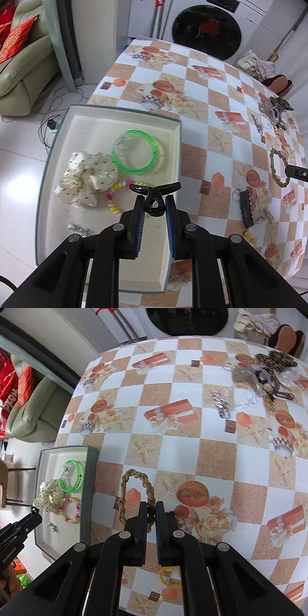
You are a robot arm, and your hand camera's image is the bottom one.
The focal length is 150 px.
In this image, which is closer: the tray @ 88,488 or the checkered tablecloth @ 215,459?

checkered tablecloth

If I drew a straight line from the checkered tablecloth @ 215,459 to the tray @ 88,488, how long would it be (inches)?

9.6

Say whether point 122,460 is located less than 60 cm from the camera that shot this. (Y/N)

Y

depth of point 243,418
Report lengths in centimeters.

22.4

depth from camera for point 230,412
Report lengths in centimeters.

23.4

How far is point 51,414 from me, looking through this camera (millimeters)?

844

